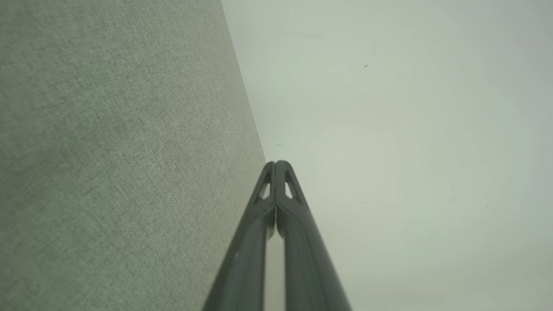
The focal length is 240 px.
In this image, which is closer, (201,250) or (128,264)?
(128,264)

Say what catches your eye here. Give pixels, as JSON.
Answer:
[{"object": "pale wall", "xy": [422, 147]}]

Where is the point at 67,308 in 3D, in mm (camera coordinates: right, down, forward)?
(-117, 86, 121)

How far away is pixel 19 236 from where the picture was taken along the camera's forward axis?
106 millimetres

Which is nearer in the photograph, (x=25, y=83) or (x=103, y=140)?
(x=25, y=83)

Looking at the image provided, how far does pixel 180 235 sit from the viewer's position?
0.713 ft

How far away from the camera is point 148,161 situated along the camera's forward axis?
0.193 m

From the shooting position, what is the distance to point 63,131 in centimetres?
13.2

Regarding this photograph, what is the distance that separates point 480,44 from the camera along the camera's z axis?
0.436m

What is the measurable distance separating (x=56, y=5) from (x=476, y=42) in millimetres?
606

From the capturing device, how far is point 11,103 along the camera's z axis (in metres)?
0.109

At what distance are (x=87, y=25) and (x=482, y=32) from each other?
599mm

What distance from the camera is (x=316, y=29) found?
461 millimetres

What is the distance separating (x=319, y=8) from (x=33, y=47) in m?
0.451

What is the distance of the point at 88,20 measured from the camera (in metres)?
0.155

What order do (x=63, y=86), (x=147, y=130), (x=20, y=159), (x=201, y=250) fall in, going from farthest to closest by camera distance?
1. (x=201, y=250)
2. (x=147, y=130)
3. (x=63, y=86)
4. (x=20, y=159)

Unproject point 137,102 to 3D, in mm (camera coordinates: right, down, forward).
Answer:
(-113, -43, 188)

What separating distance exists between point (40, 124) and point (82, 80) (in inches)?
1.60
